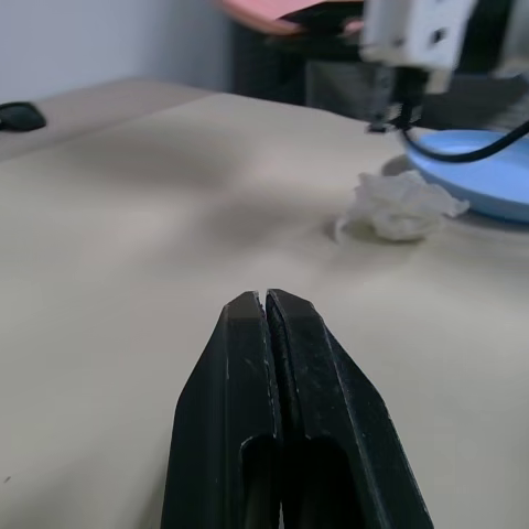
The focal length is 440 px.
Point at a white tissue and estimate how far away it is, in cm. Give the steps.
Location: (405, 208)
Endpoints: (359, 185), (441, 224)
Size in the image = √((441 − 359)² + (224 − 185)²) = 91 px
True size ≈ 6.4 cm
Distance from the camera = focal length × true size ÷ size in the image = 440 × 6.4 ÷ 91 = 30.9 cm
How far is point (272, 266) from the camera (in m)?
0.295
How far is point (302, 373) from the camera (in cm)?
6.6
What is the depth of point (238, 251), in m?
0.308
